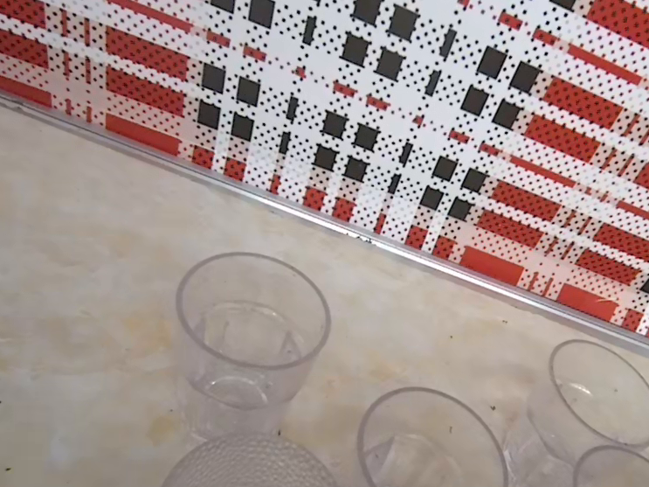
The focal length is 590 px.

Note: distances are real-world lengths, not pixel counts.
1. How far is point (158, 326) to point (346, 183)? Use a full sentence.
The real-world distance between point (158, 326) and point (346, 183) is approximately 24.7 cm.
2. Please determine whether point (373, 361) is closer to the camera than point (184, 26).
Yes
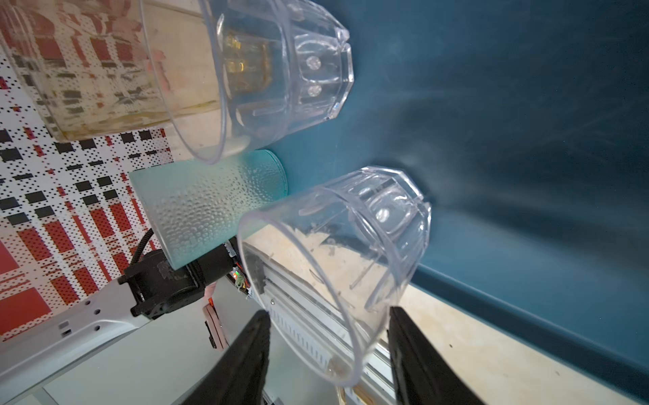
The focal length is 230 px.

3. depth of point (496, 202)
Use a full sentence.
The depth at point (496, 202) is 11.6 cm.
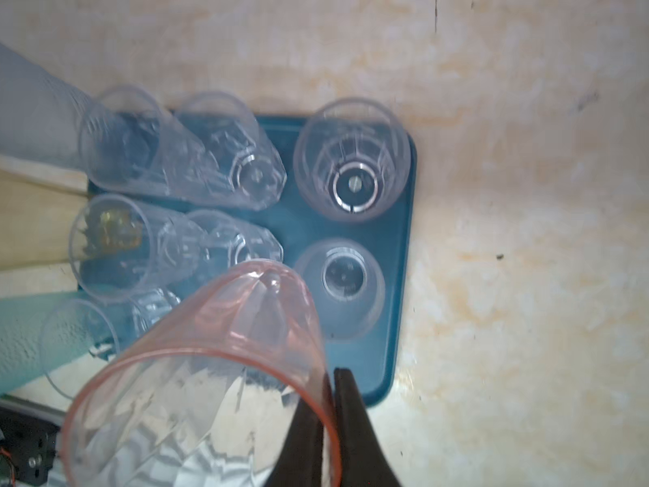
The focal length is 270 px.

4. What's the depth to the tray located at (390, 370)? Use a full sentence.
The tray located at (390, 370) lies at roughly 27.6 cm from the camera.
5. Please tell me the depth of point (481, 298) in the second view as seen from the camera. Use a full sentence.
The camera's distance to point (481, 298) in the second view comes out to 13.5 cm.
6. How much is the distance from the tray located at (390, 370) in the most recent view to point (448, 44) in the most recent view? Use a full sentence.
From the tray located at (390, 370) in the most recent view to point (448, 44) in the most recent view it is 31.7 cm.
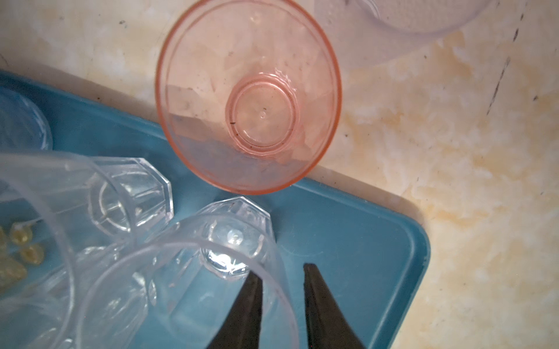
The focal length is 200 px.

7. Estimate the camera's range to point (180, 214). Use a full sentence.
Point (180, 214) has a depth from the camera of 16.2 cm.
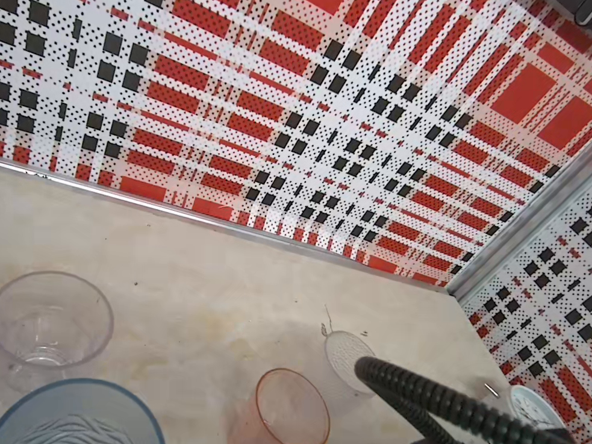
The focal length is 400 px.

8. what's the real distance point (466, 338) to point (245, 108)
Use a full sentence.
The vector from point (466, 338) to point (245, 108) has a length of 54.6 cm.
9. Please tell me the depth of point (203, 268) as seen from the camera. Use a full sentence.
The picture puts point (203, 268) at a depth of 53.2 cm.
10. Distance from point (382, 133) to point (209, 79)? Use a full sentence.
Point (209, 79) and point (382, 133) are 28.1 cm apart.
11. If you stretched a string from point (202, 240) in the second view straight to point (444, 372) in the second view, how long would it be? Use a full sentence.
Point (202, 240) in the second view and point (444, 372) in the second view sit about 18.7 cm from each other.
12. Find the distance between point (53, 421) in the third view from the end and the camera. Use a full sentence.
The range from the camera to point (53, 421) in the third view from the end is 34.9 cm.
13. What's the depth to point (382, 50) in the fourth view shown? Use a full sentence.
Seen from the camera, point (382, 50) in the fourth view shown lies at a depth of 15.2 cm.
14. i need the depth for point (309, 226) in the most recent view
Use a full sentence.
Measured from the camera, point (309, 226) in the most recent view is 75.0 cm away.
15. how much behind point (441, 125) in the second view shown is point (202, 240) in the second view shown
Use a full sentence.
The extra depth of point (202, 240) in the second view shown over point (441, 125) in the second view shown is 6.8 cm.
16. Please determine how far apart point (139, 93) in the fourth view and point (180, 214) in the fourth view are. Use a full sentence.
The distance of point (139, 93) in the fourth view from point (180, 214) in the fourth view is about 9.4 cm.
